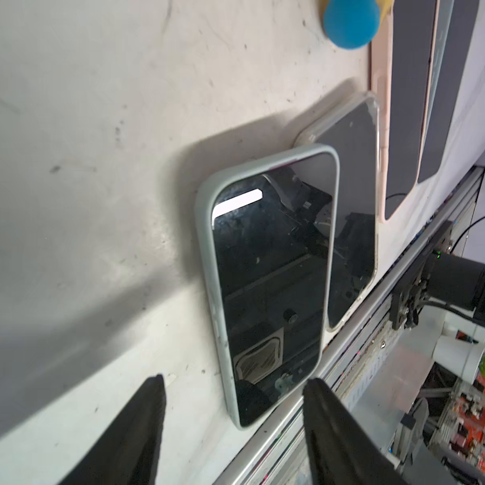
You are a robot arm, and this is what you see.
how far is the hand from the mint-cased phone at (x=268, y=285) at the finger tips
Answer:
Something like 5.1 centimetres.
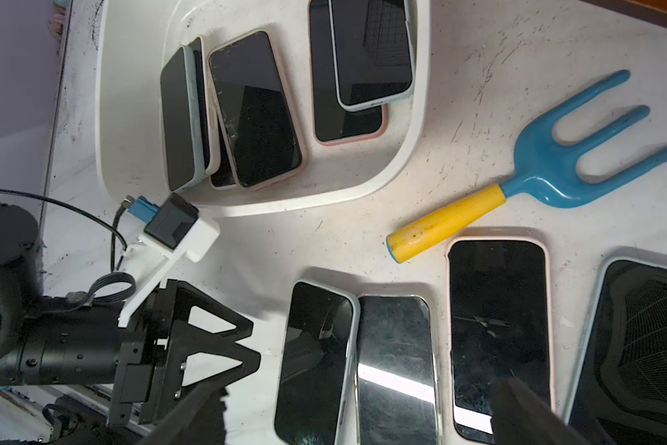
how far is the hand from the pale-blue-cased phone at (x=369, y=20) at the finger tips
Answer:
Something like 31.5 centimetres.
